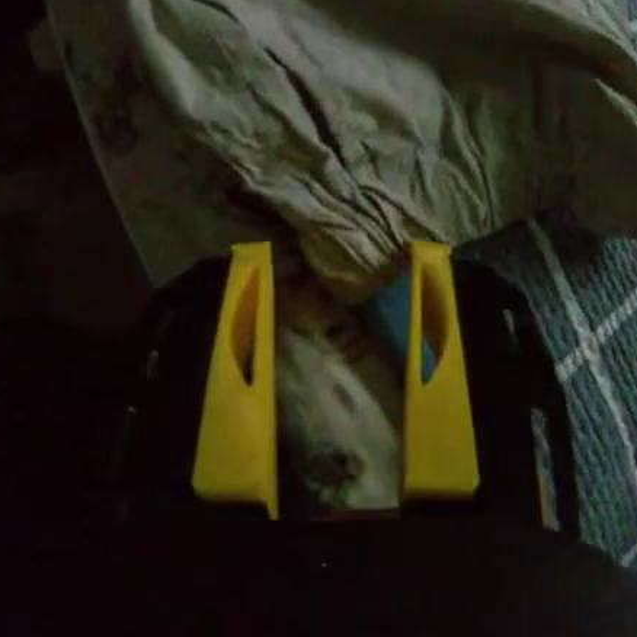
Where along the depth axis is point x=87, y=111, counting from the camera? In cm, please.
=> 19 centimeters.
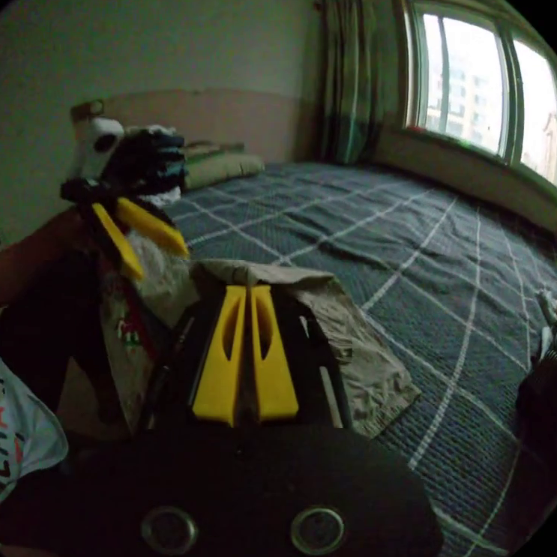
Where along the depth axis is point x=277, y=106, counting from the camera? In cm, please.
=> 130 centimeters.
